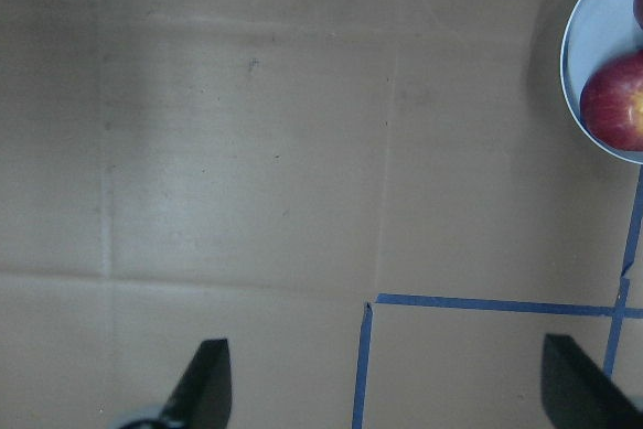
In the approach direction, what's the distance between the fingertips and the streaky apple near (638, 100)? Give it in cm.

Approx. 22.8 centimetres

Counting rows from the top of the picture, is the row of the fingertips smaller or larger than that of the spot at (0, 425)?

Smaller

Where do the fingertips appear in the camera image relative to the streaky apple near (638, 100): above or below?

Below

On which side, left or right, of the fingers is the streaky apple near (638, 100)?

Right

